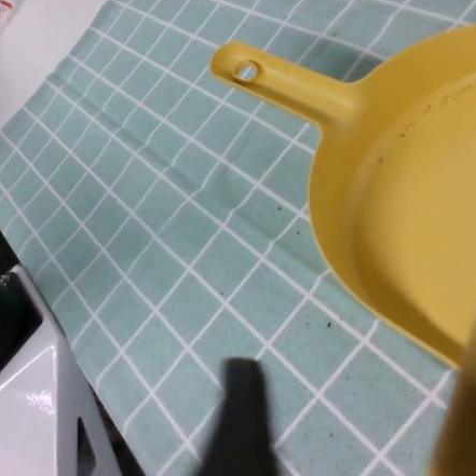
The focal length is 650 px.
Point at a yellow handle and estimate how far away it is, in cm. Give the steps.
Pixel: (321, 98)
Opposite edges: (276, 105), (292, 63)
Span in pixels = sqrt((292 - 276)^2 + (105 - 63)^2) = 45 px
Actual span ≈ 2.9 cm
Distance = focal length * actual span / span in pixels = 650 * 2.9 / 45 = 41.9 cm
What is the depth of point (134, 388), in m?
0.467
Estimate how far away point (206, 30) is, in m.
0.602
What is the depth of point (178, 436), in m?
0.424
